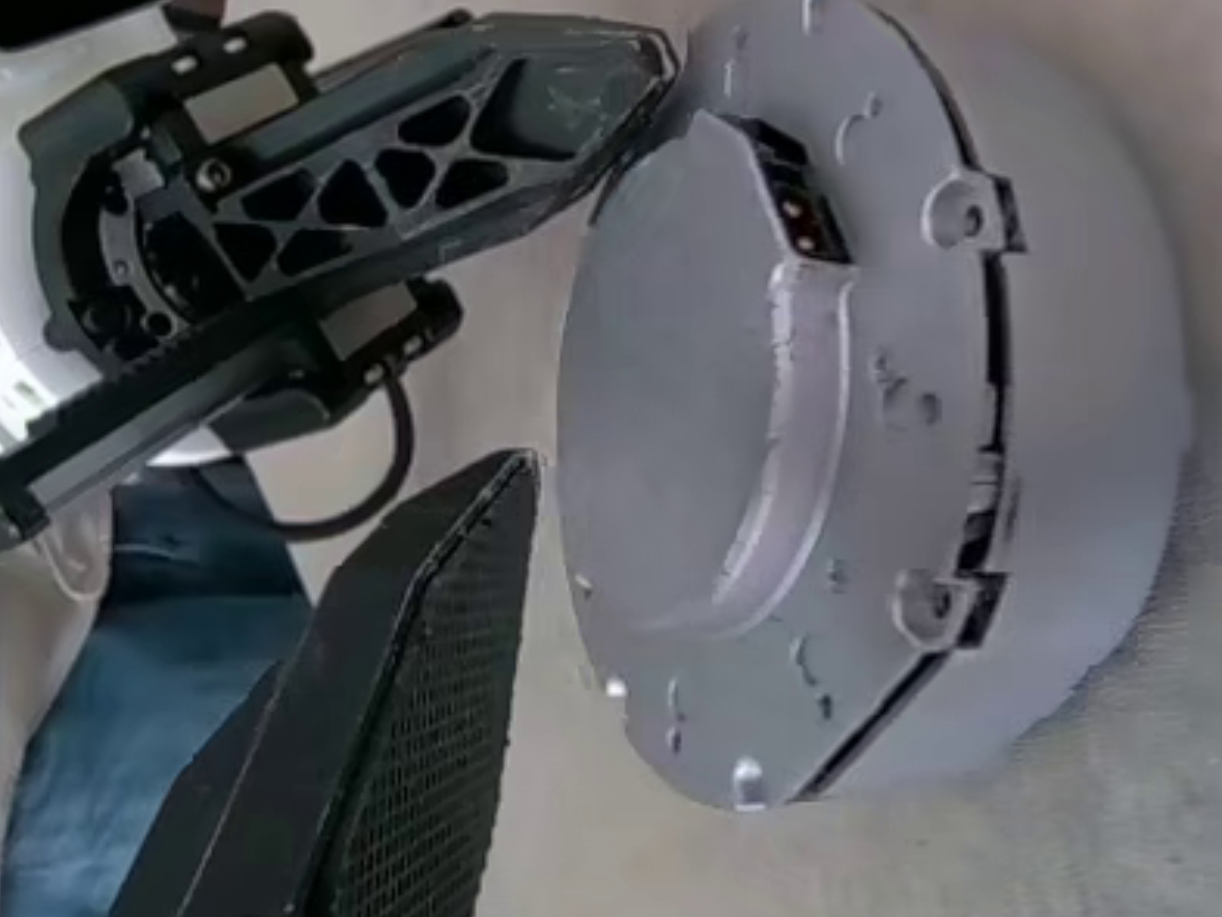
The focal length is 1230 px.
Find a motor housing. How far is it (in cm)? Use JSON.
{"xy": [1068, 474], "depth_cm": 10.7}
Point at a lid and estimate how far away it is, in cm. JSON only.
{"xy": [822, 380], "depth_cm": 11.6}
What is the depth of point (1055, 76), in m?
0.131
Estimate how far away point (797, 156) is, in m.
0.126
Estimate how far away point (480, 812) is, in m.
0.083
